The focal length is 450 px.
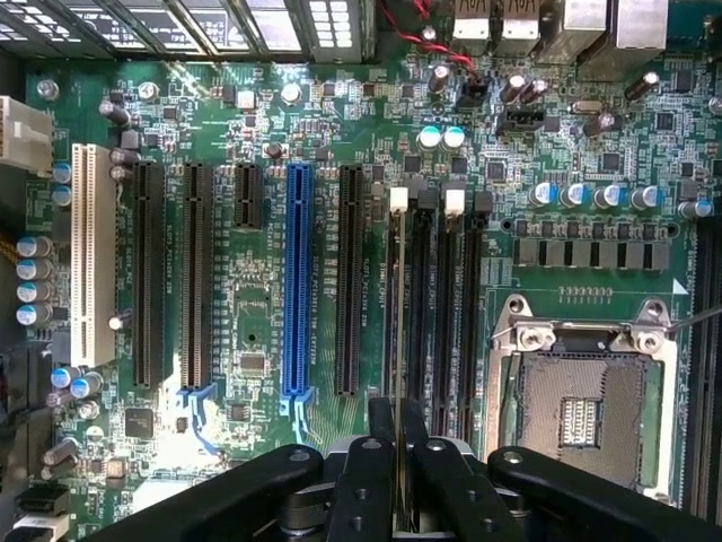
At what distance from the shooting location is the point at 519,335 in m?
0.176

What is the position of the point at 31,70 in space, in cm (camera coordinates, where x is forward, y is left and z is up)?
(18.1, 13.5, 8.4)

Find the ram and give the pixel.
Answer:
[397,339]

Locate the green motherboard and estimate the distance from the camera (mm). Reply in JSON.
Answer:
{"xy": [260, 281], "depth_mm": 183}

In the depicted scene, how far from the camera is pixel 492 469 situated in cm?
9.9

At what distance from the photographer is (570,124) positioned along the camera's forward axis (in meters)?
0.177

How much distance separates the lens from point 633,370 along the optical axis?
178mm

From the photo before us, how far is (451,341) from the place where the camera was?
179 mm

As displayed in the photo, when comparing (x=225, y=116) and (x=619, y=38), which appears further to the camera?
(x=225, y=116)

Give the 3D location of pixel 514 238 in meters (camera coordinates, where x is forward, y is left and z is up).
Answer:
(0.179, -0.062, 0.015)

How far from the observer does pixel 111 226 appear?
17.7 centimetres

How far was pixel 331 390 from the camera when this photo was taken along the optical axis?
0.605ft

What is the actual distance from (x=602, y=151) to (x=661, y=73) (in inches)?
1.51

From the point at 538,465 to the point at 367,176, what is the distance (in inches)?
4.80

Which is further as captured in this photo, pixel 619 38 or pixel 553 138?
pixel 553 138

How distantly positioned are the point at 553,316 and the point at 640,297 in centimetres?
3.6

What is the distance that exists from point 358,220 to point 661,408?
0.477 feet

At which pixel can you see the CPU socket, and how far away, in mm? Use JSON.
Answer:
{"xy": [580, 395], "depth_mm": 179}

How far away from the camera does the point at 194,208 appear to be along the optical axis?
0.173 m

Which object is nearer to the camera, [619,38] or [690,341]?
[619,38]
